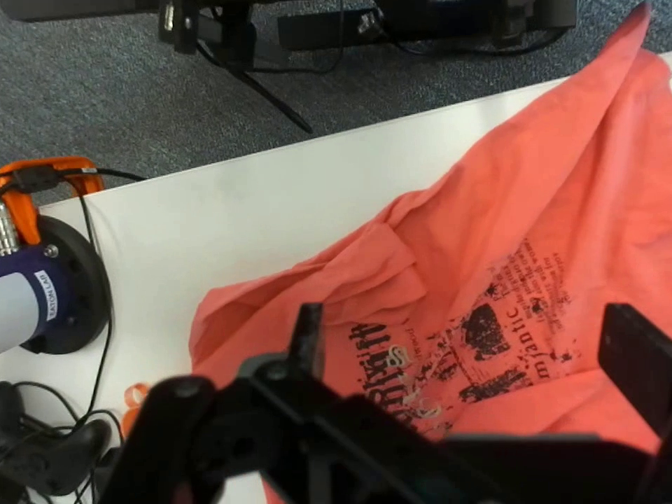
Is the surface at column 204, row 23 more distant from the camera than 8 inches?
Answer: yes
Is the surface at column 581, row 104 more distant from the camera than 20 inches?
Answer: no
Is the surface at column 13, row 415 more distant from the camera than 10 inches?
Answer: yes
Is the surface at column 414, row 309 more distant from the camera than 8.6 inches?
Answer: yes
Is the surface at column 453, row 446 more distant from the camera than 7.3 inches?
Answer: no
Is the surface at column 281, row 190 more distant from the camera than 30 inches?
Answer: no
